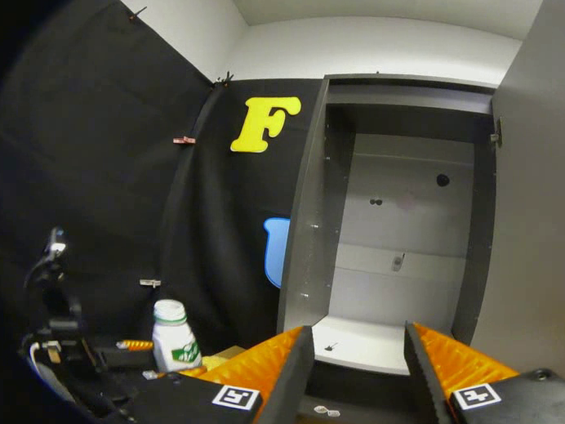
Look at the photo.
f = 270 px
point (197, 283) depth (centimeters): 101
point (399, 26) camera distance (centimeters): 100
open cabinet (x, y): (397, 234)
